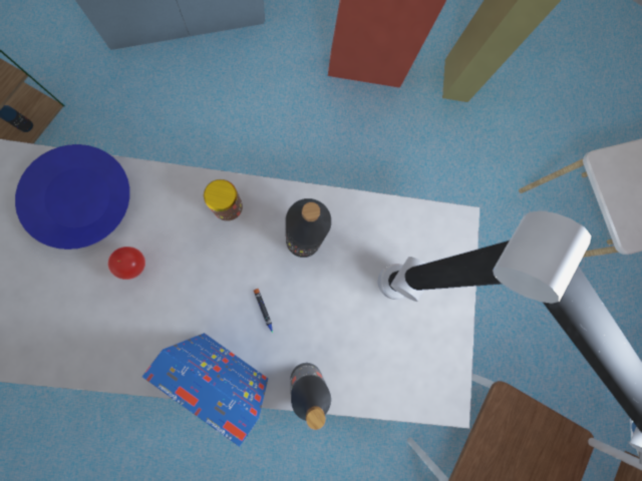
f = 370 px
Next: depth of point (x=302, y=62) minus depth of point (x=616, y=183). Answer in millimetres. 465
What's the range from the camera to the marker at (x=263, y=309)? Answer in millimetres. 878
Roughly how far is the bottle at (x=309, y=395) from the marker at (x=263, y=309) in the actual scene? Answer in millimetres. 277
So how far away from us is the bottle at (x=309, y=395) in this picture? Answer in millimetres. 653
